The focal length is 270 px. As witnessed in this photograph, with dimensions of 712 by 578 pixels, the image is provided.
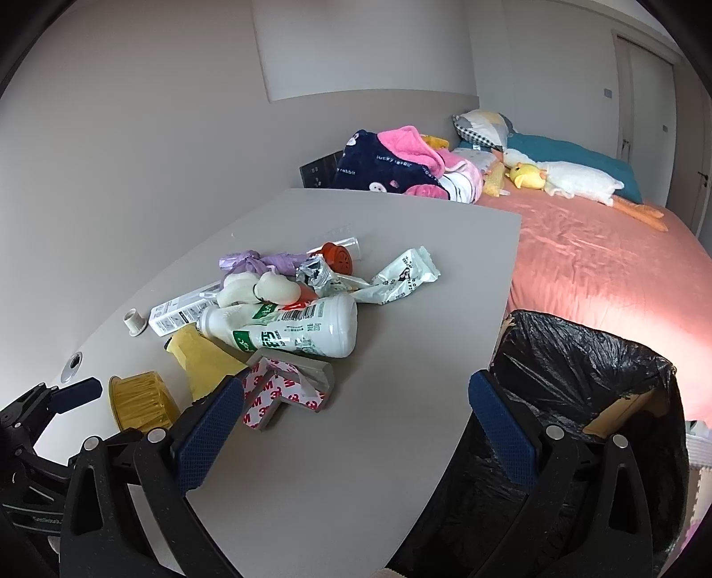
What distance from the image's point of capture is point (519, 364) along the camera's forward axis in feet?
1.182

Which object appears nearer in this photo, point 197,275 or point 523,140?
point 197,275

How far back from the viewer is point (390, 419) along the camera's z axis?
0.553 feet

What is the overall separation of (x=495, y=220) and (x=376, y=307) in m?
0.236

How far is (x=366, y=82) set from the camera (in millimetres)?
685

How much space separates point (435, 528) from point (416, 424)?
6.08 inches

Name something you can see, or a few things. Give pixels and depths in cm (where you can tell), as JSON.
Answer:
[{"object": "pink-sheeted bed", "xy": [600, 276]}, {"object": "grey bench", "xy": [356, 444], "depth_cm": 15.7}]

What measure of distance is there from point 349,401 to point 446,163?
82.5 centimetres

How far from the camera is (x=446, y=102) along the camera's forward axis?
1.274 meters

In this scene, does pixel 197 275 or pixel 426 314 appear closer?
pixel 426 314

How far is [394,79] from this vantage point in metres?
0.801

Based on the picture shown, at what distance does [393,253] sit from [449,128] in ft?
5.245

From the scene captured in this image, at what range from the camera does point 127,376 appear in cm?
22.0

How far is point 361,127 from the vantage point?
0.740m

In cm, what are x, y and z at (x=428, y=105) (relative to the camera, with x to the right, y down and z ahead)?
(36.5, -97.6, 109.0)

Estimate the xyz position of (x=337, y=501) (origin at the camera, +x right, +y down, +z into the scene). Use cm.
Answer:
(-1.1, 12.0, 12.9)

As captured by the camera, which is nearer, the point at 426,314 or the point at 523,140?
the point at 426,314

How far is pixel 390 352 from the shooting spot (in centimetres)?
21.1
